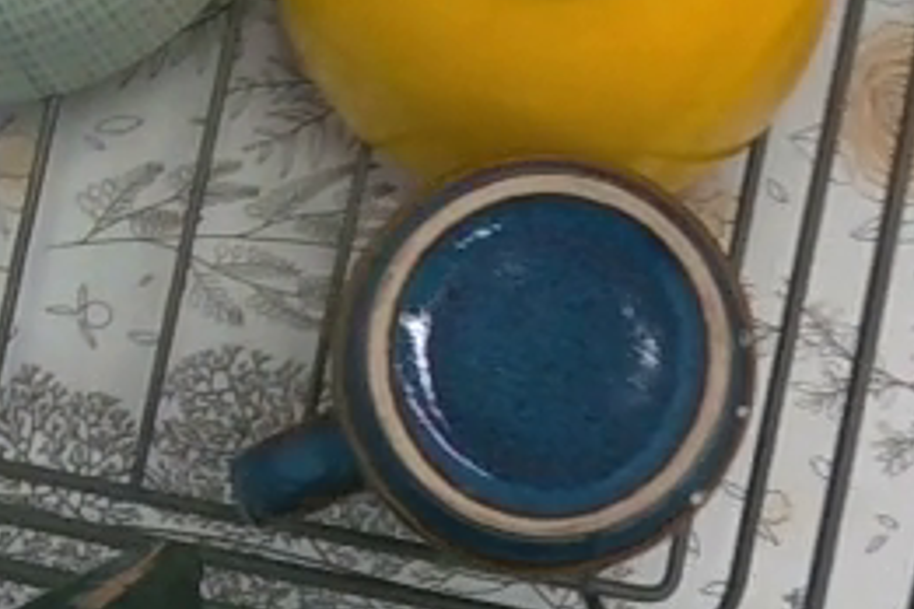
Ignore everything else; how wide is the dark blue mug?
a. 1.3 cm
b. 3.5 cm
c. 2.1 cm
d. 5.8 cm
d.
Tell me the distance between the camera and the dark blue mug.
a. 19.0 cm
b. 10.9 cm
a.
